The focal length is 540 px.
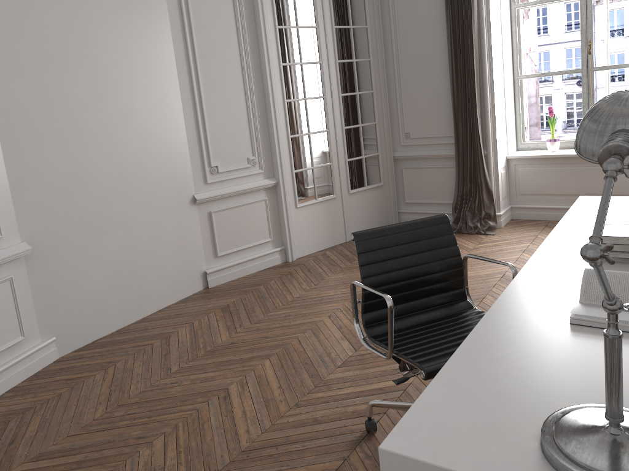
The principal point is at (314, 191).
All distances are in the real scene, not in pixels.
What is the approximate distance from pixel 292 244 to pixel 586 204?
9.08 ft

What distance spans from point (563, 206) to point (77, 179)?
452 cm

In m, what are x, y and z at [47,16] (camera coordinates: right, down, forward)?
(-1.72, -1.13, 3.50)

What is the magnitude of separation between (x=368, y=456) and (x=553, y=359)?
3.75 ft

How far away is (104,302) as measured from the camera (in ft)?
12.6

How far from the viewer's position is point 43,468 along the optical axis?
2430 millimetres

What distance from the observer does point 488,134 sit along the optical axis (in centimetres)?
540

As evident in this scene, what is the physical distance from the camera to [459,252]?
7.90ft

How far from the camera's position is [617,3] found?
762 centimetres

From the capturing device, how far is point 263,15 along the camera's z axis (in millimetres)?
4803

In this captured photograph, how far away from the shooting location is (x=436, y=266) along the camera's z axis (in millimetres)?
2366

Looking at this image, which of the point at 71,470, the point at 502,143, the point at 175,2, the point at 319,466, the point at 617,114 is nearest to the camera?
the point at 617,114

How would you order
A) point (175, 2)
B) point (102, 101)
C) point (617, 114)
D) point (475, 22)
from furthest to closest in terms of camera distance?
point (475, 22) > point (175, 2) > point (102, 101) > point (617, 114)

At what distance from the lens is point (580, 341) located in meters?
1.51

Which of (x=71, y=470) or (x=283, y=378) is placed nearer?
(x=71, y=470)

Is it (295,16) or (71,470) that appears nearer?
(71,470)

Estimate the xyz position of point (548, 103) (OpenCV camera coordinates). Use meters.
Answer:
(3.58, -1.35, 8.30)

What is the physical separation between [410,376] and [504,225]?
12.7ft

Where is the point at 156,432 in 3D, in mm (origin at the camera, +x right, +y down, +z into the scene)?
(-758, 1163, 2613)

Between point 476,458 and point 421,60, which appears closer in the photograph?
point 476,458

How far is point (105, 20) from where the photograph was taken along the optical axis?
385 centimetres

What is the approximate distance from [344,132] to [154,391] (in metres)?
3.28

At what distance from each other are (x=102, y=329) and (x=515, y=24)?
4912 mm
